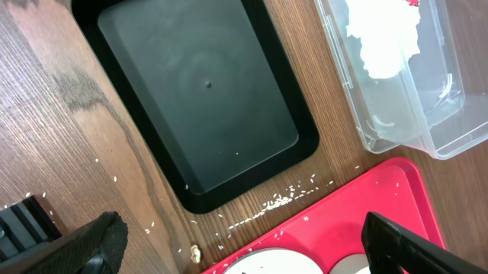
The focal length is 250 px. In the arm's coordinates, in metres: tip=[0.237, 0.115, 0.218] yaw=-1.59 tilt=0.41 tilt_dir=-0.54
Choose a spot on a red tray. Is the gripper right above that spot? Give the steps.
Red tray: pixel (321, 234)
Where the gripper would land: (205, 145)
Error right in the picture ≈ 0.172 m
Error up in the picture ≈ -0.141 m
Picture right, in the arm's axes = (cos(yaw), sin(yaw)) = (cos(-1.59), sin(-1.59)) = (-0.019, -1.000)
Picture up, in the arm's axes = (-sin(yaw), cos(yaw)) = (1.000, -0.019)
Move = error right × picture right + error up × picture up = 0.172 × (-0.019, -1.000) + (-0.141) × (1.000, -0.019) = (-0.144, -0.169) m
Goal = tip + move = (0.237, 0.115) + (-0.144, -0.169) = (0.093, -0.054) m
Length of the move = √((-0.144)² + (-0.169)²) = 0.222 m
Lined up (within 0.02 m)? 0.222 ≥ 0.02, so no
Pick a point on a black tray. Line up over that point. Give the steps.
Black tray: pixel (191, 53)
Where the gripper would land: (205, 145)
Error right in the picture ≈ -0.018 m
Error up in the picture ≈ 0.114 m
Picture right, in the arm's axes = (cos(yaw), sin(yaw)) = (cos(-1.59), sin(-1.59)) = (-0.019, -1.000)
Picture up, in the arm's axes = (-sin(yaw), cos(yaw)) = (1.000, -0.019)
Move = error right × picture right + error up × picture up = -0.018 × (-0.019, -1.000) + 0.114 × (1.000, -0.019) = (0.114, 0.016) m
Goal = tip + move = (0.237, 0.115) + (0.114, 0.016) = (0.351, 0.131) m
Length of the move = √(0.114² + 0.016²) = 0.115 m
Lined up before the move (within 0.02 m)? 0.115 ≥ 0.02, so no
